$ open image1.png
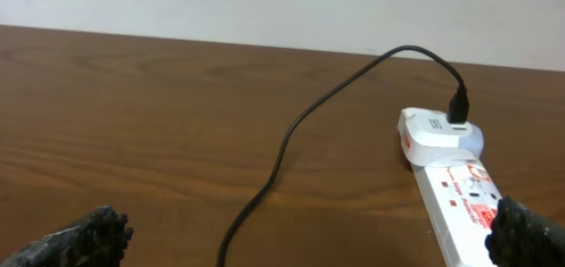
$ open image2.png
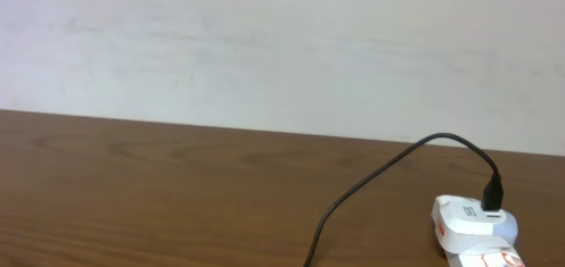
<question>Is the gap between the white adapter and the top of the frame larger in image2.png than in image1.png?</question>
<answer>yes</answer>
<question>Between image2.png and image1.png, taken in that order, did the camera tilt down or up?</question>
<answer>down</answer>
